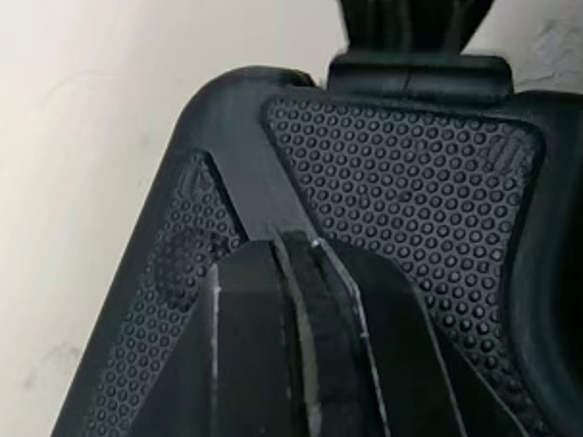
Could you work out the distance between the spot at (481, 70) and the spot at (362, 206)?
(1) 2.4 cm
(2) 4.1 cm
1
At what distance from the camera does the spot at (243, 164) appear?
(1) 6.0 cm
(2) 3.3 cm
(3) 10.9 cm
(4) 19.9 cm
3
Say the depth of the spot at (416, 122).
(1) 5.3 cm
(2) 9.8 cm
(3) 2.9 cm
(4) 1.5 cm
2
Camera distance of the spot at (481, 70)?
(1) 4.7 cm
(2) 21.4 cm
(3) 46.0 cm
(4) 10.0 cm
4
